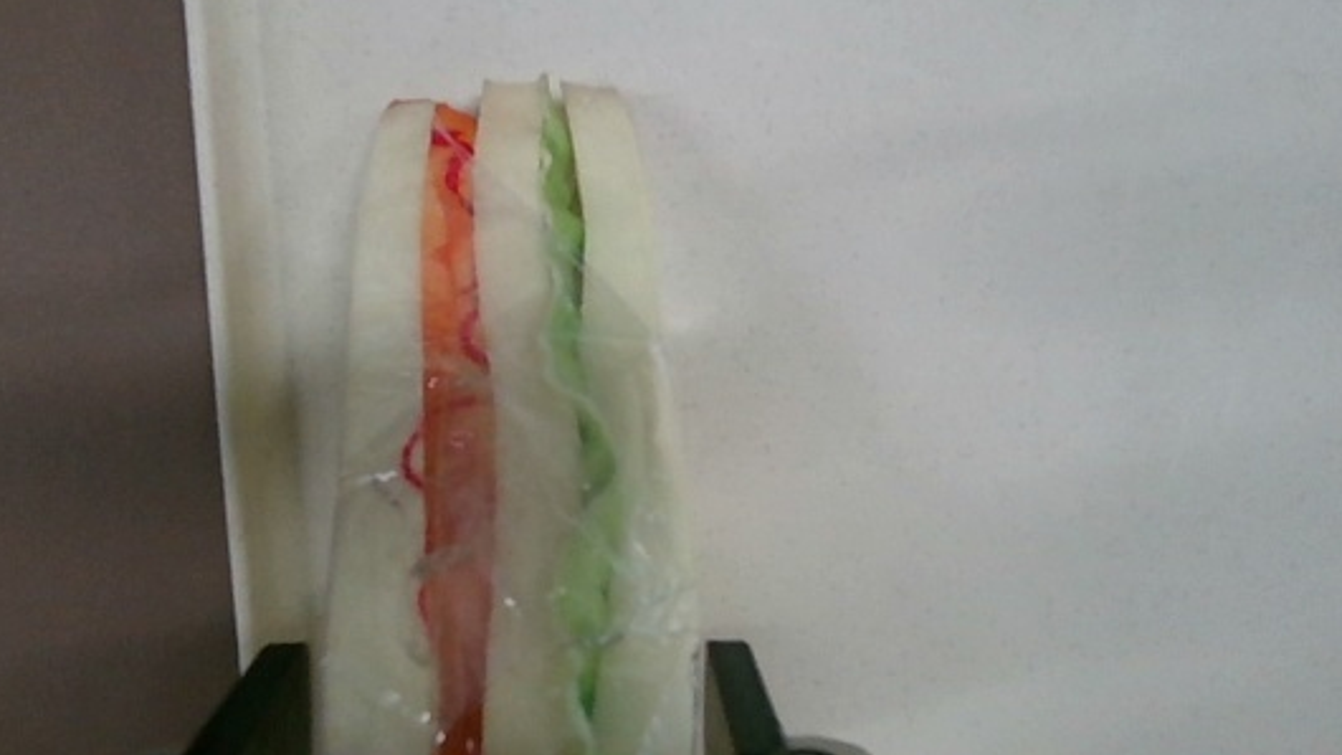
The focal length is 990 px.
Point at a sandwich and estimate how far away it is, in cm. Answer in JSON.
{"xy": [507, 500], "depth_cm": 14.5}
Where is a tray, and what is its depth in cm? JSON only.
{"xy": [1039, 171], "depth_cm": 20.7}
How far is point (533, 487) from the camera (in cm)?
14.6
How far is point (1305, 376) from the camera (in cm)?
21.4
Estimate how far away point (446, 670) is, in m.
0.14
